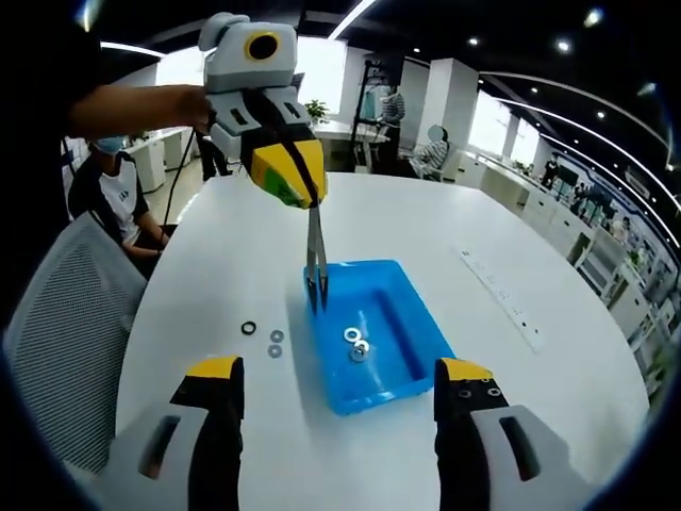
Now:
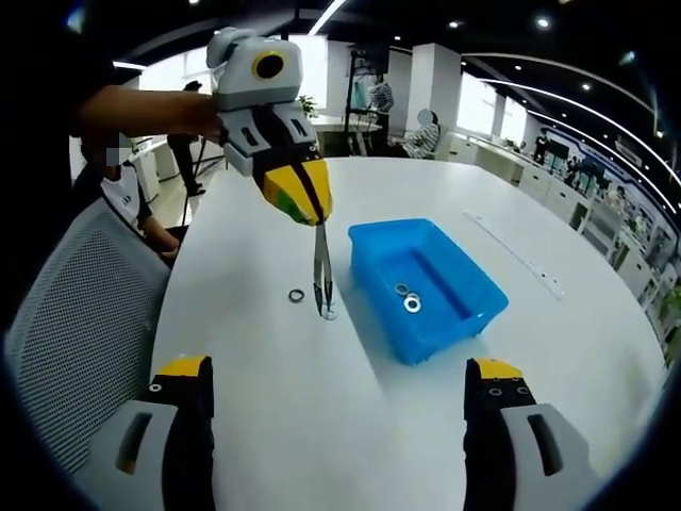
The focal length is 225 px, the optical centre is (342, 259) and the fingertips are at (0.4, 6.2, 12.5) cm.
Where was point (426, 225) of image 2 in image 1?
[392, 267]
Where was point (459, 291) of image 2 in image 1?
[414, 342]
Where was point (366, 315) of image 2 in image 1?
[309, 358]
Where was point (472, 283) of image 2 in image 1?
[427, 340]
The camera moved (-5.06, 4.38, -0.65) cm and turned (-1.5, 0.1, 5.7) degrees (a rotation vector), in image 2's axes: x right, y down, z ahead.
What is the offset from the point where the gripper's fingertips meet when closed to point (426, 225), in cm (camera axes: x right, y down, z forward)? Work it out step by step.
In image 1: (392, 267)
Lens distortion: too large to triangulate
Depth: about 29.4 cm
Right of the camera: about 11.7 cm
Down from the camera: about -4.8 cm
Offset = (right, down, depth) - fingertips = (11.7, -4.8, 29.4) - (0.4, 6.2, 12.5) = (11.3, -11.0, 16.9) cm
Would the fingertips close on that exact spot? no
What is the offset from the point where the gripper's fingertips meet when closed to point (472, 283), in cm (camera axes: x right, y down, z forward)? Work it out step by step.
In image 1: (427, 340)
Lens distortion: too large to triangulate
Depth: about 22.4 cm
Right of the camera: about 14.9 cm
Down from the camera: about 2.7 cm
Offset = (right, down, depth) - fingertips = (14.9, 2.7, 22.4) - (0.4, 6.2, 12.5) = (14.5, -3.5, 9.9) cm
Would the fingertips close on that exact spot? no
